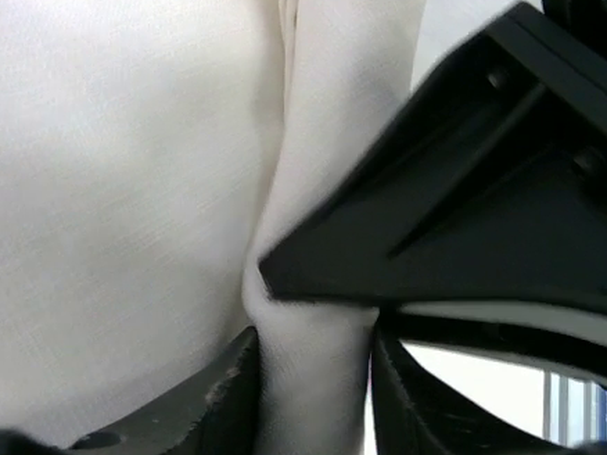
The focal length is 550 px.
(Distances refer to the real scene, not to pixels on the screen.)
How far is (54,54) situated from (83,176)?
1.11 inches

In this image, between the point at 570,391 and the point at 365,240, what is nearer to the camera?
the point at 365,240

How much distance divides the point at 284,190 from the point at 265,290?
0.027 meters

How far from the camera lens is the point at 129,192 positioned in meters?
0.134

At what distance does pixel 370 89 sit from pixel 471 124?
31mm

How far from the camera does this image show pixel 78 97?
0.128 m

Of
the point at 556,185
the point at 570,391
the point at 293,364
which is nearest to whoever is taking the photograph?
the point at 556,185

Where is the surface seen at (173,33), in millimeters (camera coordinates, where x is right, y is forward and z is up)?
(-34, 149, 51)

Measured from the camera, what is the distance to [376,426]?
0.125 meters

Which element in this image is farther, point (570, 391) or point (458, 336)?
point (570, 391)

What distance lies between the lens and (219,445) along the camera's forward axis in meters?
0.091

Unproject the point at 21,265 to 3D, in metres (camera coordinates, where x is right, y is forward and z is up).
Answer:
(-0.060, 0.116, -0.008)

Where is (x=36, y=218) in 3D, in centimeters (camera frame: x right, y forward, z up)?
(-5.8, 11.9, 0.2)

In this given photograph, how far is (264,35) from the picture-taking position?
0.556 feet

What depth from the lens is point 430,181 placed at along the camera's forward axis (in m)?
0.122

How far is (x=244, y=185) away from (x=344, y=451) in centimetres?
7.8

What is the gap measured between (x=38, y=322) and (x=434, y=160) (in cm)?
9.4

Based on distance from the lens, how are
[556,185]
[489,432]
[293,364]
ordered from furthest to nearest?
[293,364] → [556,185] → [489,432]

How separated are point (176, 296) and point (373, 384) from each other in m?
0.054

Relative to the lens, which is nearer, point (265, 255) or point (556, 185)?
point (556, 185)

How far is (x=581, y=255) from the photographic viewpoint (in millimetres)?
96

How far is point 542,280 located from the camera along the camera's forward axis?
97 mm

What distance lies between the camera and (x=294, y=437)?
13.4 cm
